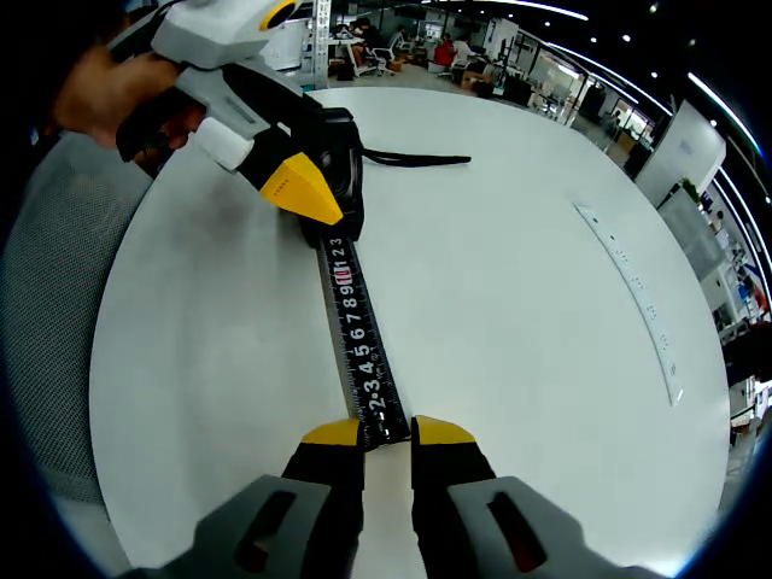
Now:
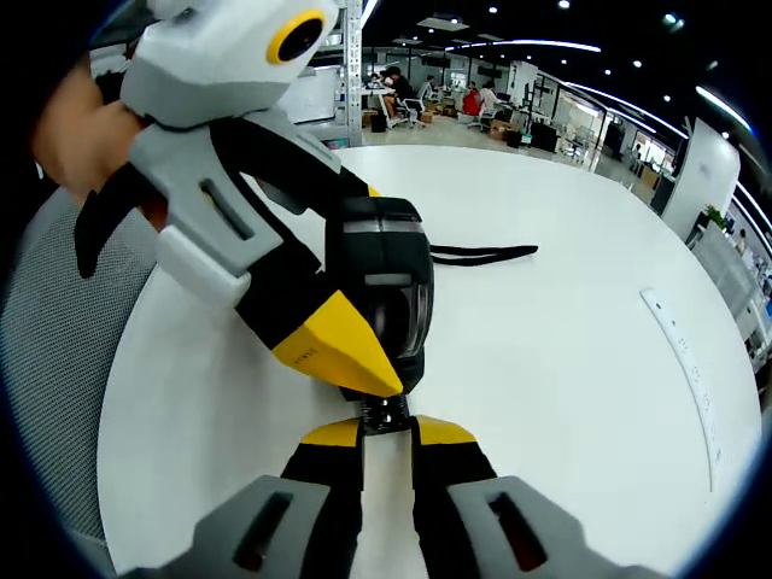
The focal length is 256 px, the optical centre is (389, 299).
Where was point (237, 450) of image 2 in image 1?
[218, 301]
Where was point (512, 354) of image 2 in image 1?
[439, 223]
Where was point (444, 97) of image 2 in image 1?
[416, 47]
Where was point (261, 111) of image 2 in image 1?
[247, 59]
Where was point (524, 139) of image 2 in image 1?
[495, 90]
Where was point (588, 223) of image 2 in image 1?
[531, 152]
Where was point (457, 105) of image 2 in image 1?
[429, 55]
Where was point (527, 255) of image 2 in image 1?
[462, 163]
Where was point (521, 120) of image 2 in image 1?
[495, 72]
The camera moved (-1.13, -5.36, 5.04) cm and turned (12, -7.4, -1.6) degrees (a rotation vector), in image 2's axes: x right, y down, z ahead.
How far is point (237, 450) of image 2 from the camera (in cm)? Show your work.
Match in image 1: (218, 301)
Lens distortion: too large to triangulate
Depth: about 10.4 cm
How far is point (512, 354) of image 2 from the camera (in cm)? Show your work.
Match in image 1: (439, 223)
Lens distortion: too large to triangulate
Depth: about 14.9 cm
